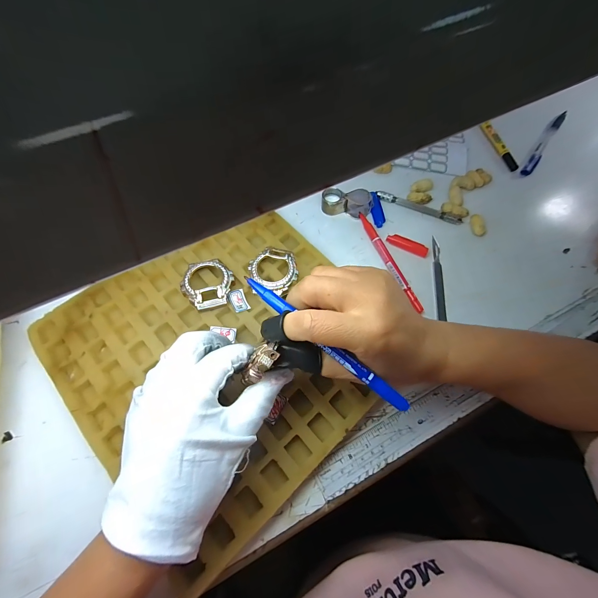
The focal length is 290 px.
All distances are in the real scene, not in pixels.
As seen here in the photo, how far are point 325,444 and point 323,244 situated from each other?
204 millimetres

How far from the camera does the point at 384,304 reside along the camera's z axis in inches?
6.96

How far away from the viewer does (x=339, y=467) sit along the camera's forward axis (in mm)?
237

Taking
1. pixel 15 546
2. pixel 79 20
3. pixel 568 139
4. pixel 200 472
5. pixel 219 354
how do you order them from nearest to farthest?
pixel 200 472, pixel 219 354, pixel 15 546, pixel 79 20, pixel 568 139

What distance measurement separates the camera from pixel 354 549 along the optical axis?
1.752ft

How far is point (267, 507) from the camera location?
213 mm

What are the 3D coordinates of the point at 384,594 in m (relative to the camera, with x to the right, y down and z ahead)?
(0.064, 0.222, 0.215)

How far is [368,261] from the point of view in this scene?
313 mm

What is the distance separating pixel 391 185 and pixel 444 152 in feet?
0.295

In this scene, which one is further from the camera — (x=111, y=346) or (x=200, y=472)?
(x=111, y=346)

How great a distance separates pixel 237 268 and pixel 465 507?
617mm

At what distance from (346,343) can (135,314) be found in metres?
0.209

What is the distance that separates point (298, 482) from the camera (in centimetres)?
22.0

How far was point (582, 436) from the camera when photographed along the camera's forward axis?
248 millimetres

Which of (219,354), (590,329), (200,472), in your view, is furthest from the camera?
(590,329)

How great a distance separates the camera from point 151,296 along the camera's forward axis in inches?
10.96

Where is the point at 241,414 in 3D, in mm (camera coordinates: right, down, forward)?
(-36, 73, 180)

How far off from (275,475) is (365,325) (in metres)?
0.151

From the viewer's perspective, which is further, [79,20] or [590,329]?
[79,20]

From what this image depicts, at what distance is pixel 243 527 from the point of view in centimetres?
20.8

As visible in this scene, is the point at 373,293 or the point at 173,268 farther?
the point at 173,268

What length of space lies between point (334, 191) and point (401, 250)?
4.06 inches

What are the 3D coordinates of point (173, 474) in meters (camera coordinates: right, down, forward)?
(-0.067, 0.093, 0.151)
